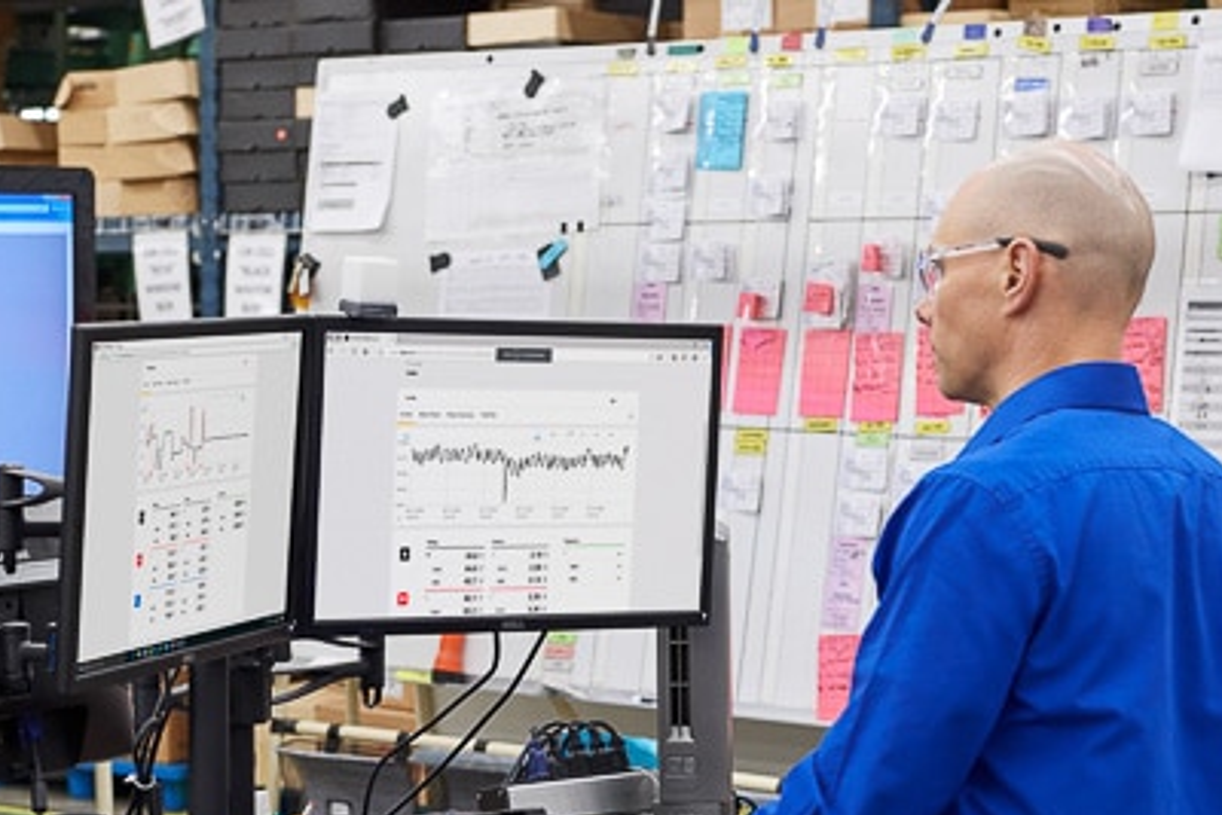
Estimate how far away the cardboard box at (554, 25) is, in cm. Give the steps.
Edge pixels: (466, 29), (643, 21)
Actual size: about 39.0 cm
Size in pixels = sqrt((643 - 466)^2 + (29 - 21)^2) = 177 px
Focal length: about 2820 px
Depth = focal length * actual size / size in pixels = 2820 * 39.0 / 177 = 621.4 cm
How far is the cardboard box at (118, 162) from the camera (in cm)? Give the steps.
Edge pixels: (57, 163), (196, 155)
Actual size: about 35.5 cm
Size in pixels = sqrt((196 - 57)^2 + (163 - 155)^2) = 139 px
Depth = focal length * actual size / size in pixels = 2820 * 35.5 / 139 = 720.2 cm
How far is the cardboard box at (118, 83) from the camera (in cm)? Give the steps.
Edge pixels: (57, 90), (199, 78)
Actual size: about 36.4 cm
Size in pixels = sqrt((199 - 57)^2 + (90 - 78)^2) = 143 px
Depth = focal length * actual size / size in pixels = 2820 * 36.4 / 143 = 717.8 cm
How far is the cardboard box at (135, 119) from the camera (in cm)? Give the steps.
Edge pixels: (57, 130), (197, 118)
Actual size: about 36.0 cm
Size in pixels = sqrt((197 - 57)^2 + (130 - 118)^2) = 141 px
Depth = focal length * actual size / size in pixels = 2820 * 36.0 / 141 = 720.0 cm
